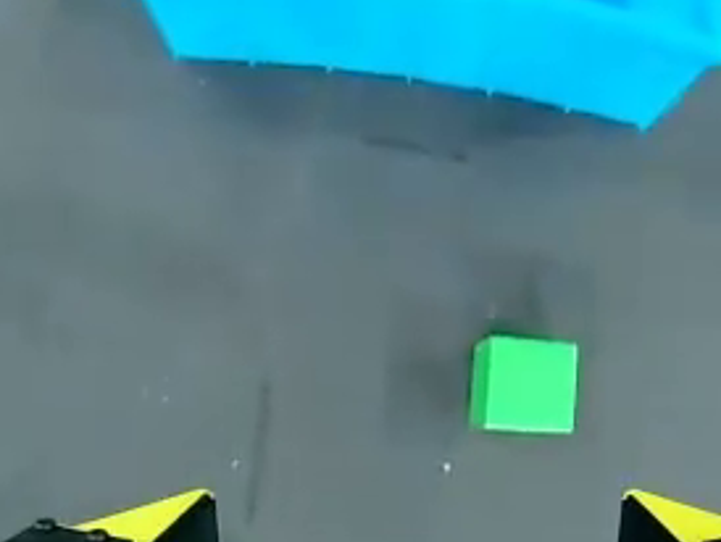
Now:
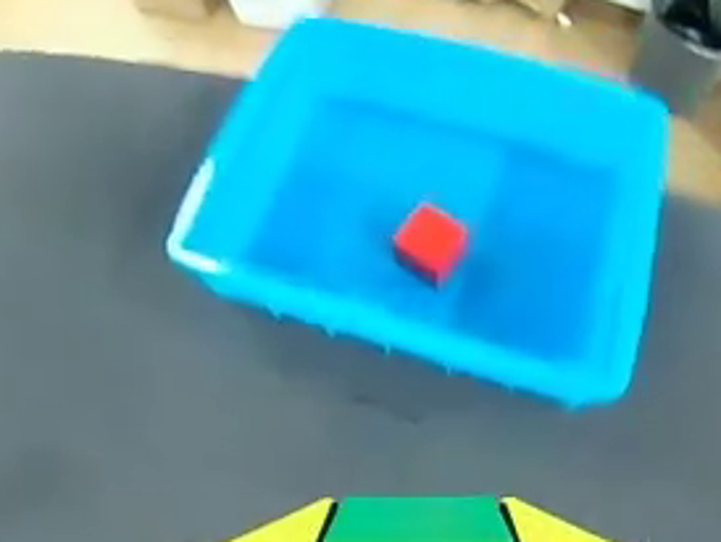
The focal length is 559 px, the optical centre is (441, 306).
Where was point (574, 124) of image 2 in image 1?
out of view
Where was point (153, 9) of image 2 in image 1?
out of view
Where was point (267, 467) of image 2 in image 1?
[261, 250]
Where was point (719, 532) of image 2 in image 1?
out of view
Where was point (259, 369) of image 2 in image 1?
[235, 129]
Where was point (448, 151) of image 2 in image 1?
out of view
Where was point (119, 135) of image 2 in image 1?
out of view
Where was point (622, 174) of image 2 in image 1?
out of view
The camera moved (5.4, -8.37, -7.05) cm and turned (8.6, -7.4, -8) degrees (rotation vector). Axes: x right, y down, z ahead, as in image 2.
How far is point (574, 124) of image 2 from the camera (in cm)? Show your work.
Same point in image 1: out of view, so can't triangulate
Estimated depth ≈ 31.1 cm
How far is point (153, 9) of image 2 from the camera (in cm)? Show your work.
Same point in image 1: out of view, so can't triangulate
Estimated depth ≈ 124.7 cm
